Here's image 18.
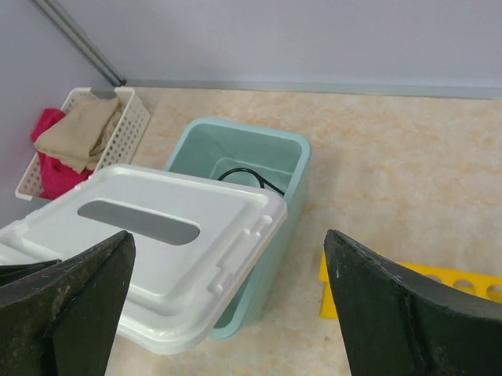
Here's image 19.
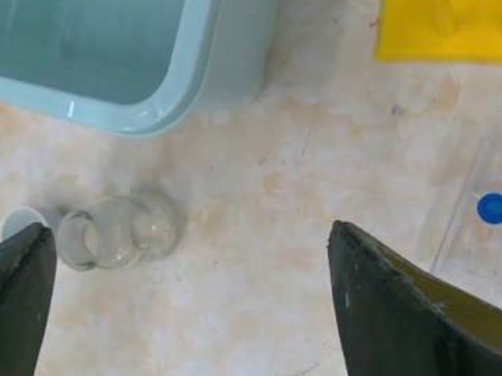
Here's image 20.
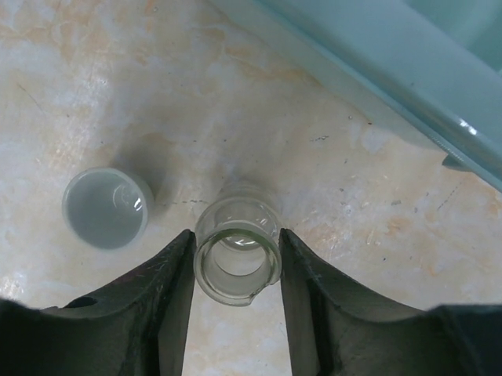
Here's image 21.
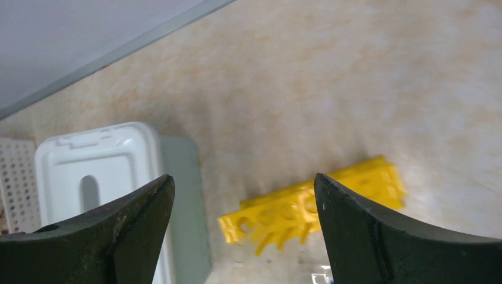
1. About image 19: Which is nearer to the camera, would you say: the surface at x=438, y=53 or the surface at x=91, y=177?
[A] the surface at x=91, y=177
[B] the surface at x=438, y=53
[B]
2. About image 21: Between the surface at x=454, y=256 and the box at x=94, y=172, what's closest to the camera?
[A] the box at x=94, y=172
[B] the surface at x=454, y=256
[B]
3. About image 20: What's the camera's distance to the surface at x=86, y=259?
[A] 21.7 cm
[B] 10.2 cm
[A]
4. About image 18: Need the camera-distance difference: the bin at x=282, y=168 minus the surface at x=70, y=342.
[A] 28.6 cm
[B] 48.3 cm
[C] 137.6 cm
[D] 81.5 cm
[B]
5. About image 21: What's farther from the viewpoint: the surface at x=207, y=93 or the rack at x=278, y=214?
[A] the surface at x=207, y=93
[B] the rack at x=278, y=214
[A]
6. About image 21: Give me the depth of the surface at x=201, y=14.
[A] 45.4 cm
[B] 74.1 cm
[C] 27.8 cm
[A]
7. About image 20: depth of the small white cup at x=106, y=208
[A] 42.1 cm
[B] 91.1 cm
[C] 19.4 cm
[C]
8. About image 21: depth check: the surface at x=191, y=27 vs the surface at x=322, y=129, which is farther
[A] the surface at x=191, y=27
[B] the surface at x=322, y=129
[A]
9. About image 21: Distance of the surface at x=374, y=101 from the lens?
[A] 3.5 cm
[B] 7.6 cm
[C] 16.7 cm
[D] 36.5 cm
[D]
